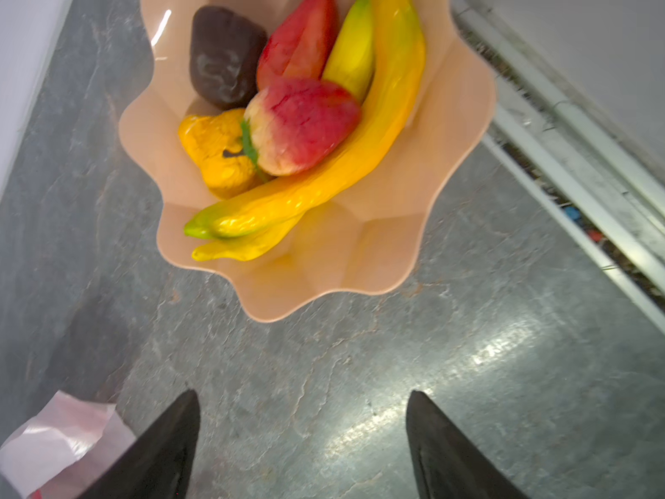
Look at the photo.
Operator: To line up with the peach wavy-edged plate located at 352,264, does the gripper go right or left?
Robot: right
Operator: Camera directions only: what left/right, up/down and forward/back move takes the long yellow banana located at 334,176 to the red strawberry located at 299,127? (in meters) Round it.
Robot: left: 0.02, then up: 0.02, then back: 0.03
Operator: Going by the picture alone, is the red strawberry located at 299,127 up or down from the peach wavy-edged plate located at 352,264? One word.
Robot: up
